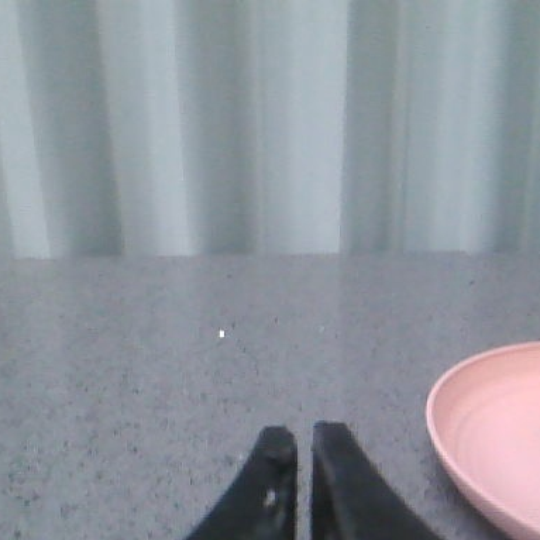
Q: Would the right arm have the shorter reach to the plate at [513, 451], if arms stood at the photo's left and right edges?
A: yes
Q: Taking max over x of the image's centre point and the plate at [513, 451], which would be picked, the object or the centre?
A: the object
